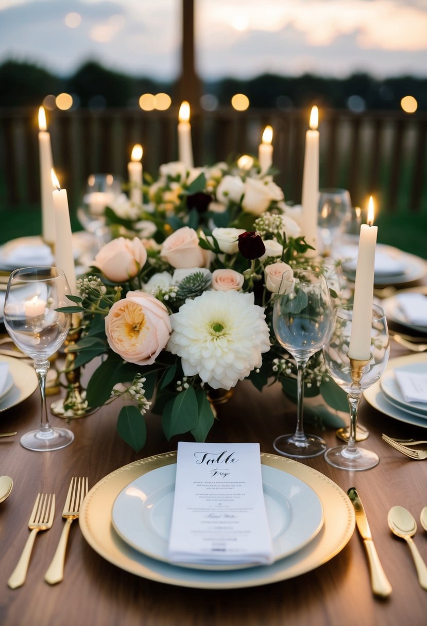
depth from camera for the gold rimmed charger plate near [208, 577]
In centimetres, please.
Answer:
The gold rimmed charger plate near [208, 577] lies at roughly 106.4 centimetres from the camera.
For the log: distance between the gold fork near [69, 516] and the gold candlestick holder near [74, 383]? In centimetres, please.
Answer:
The Euclidean distance from the gold fork near [69, 516] to the gold candlestick holder near [74, 383] measures 38.1 centimetres.
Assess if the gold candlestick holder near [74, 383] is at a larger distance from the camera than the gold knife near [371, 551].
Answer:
yes
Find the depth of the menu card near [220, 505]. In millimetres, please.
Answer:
The camera is separated from the menu card near [220, 505] by 1169 millimetres.
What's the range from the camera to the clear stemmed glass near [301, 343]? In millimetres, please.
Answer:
The z-distance from the camera to the clear stemmed glass near [301, 343] is 1313 millimetres.
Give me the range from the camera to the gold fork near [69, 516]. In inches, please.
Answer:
Relative to the camera, the gold fork near [69, 516] sits at a depth of 46.7 inches.
